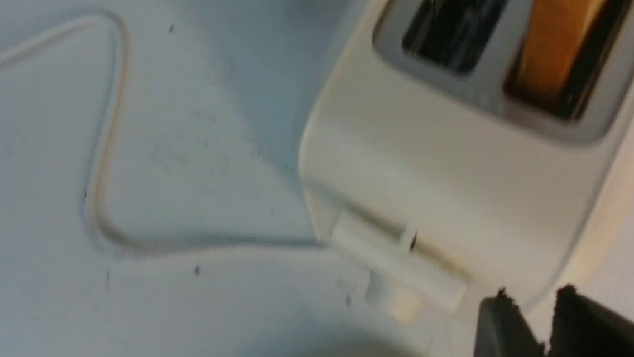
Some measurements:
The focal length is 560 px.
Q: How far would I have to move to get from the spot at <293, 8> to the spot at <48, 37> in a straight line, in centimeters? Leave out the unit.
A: 21.0
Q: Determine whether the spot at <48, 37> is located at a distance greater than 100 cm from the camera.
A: No
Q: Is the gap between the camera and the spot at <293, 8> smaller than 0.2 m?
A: No
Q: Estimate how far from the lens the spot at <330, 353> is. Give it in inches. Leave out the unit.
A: 14.3
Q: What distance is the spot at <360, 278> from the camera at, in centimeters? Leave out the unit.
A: 37.7
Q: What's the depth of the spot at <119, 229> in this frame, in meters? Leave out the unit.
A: 0.414
